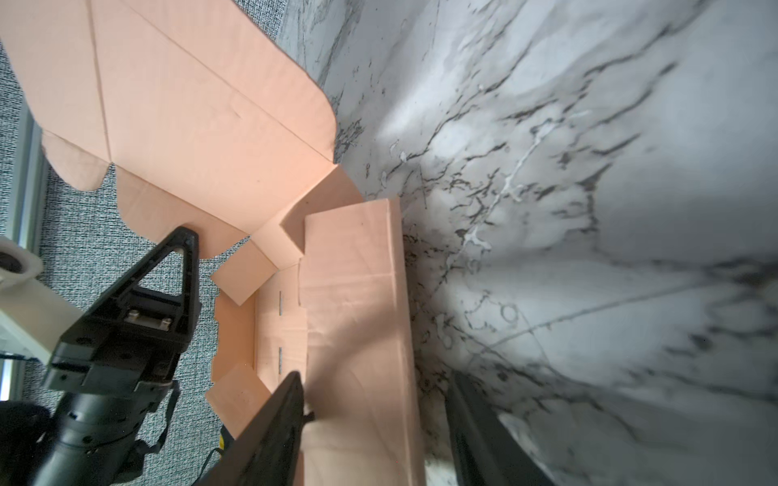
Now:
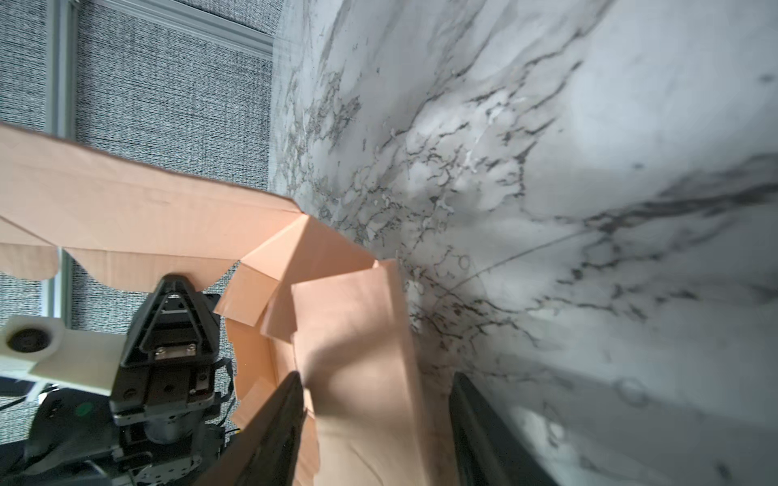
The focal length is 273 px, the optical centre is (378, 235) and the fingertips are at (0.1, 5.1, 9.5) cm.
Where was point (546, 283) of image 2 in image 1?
[647, 350]
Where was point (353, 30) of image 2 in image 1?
[353, 53]
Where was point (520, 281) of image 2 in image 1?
[600, 344]
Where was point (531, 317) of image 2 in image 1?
[624, 396]
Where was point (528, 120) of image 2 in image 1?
[596, 137]
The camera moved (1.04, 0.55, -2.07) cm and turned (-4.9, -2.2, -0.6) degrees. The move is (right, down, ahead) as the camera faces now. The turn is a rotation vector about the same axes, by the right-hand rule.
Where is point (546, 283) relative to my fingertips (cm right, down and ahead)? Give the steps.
In image 1: (647, 350)
Lens distortion: small
With the camera's turn undone = (647, 350) rotated by (4.9, 2.2, 0.6) degrees = (658, 330)
Parallax in x = 658 - 546 = 112 px
Pixels from centre = 658 - 378 = 280 px
Depth = (focal length * move right - pixels from centre * move ahead) / parallax = (273 * 1.04 - 280 * (-2.07)) / 112 = (283.92 - (-579.6)) / 112 = 863.52 / 112 = 7.7 cm
Right of the camera = (x - centre x) * depth / focal length = (546 - 378) * 7.7 / 273 = 4.7 cm
Down from the camera = (y - centre y) * depth / focal length = (283 - 235) * 7.7 / 273 = 1.4 cm
From the fingertips = (right, down, depth) - fingertips = (4.7, 1.4, 7.7) - (0.1, 5.1, 9.5) = (4.6, -3.7, -1.8) cm
If I closed now, would that point be between the fingertips? no
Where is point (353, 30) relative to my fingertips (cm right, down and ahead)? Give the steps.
In image 1: (353, 53)
Lens distortion: small, but non-square pixels can throw off triangulation
Depth by eye ≈ 21.4 cm
Right of the camera ≈ -2.0 cm
Down from the camera ≈ -15.0 cm
From the fingertips = (right, down, depth) - fingertips = (-2.0, -15.0, 21.4) - (0.1, 5.1, 9.5) = (-2.1, -20.1, 11.9) cm
If I closed now, would that point be between the fingertips? no
